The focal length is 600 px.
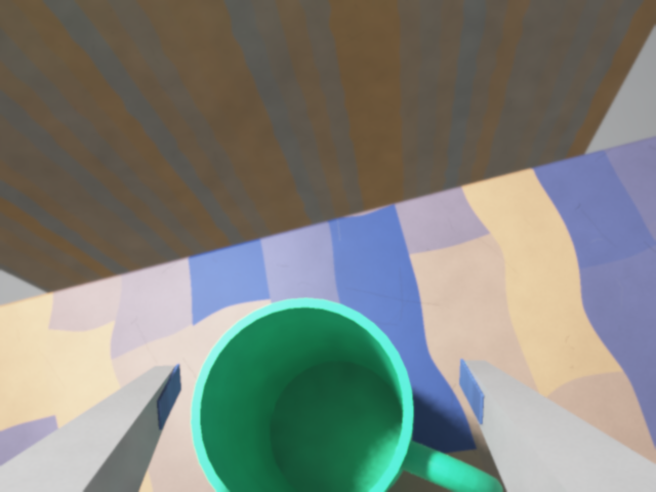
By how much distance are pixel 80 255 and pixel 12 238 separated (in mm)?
99

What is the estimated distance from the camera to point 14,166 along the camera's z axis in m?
0.605

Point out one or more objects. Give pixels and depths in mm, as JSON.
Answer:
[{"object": "mug", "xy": [313, 408], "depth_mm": 295}]

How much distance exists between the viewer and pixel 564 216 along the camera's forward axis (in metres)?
0.317

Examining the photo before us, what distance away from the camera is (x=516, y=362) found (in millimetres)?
294

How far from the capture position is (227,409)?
0.738 ft

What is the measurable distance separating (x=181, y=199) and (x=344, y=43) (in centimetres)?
30.4

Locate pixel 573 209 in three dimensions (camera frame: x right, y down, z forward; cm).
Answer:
(13.1, -1.9, 31.8)

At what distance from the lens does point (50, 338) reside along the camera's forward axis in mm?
330

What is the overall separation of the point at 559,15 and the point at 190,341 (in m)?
0.480

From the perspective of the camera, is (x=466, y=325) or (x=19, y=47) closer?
(x=466, y=325)

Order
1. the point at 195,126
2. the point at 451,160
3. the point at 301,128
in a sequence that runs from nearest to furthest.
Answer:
the point at 195,126
the point at 301,128
the point at 451,160

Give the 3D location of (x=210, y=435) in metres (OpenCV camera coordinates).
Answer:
(-0.040, 0.064, 0.202)

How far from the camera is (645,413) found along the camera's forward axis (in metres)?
0.278

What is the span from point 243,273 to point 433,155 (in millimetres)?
503

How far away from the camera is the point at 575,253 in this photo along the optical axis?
12.18 inches

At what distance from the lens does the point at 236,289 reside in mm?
326

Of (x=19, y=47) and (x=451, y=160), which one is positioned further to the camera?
(x=451, y=160)
